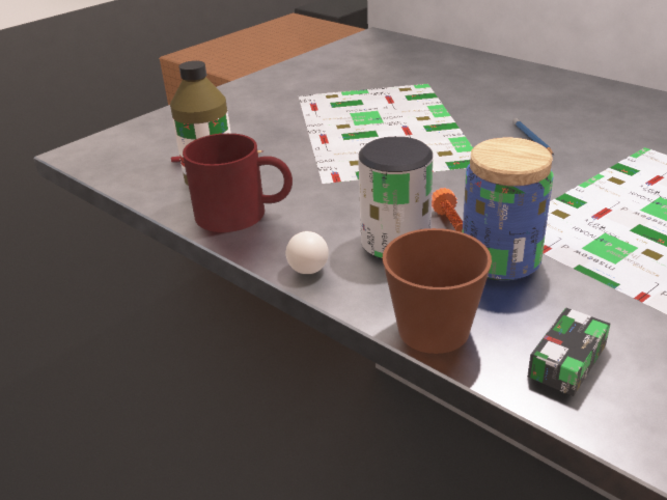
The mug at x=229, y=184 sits thirty inches from the camera.
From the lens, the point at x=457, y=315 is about twenty-three inches away.
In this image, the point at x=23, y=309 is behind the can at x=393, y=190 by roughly sixty-one inches.
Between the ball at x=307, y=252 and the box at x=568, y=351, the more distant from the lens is the ball.
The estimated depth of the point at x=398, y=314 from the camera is twenty-four inches.
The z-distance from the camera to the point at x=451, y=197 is thirty-one inches.
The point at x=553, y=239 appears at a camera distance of thirty inches.
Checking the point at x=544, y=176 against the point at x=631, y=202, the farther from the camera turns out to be the point at x=631, y=202.
